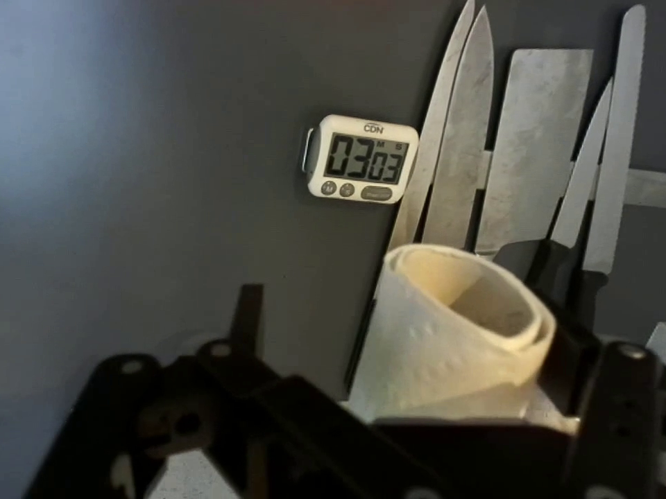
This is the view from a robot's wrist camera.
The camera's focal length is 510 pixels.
- What gripper opening do I need for the timer? Measure in metres. A rough figure will do. Just the number.
= 0.08
- Distance of the timer from the lens? Measure in metres. A rough figure will do. Just the number.
= 0.38
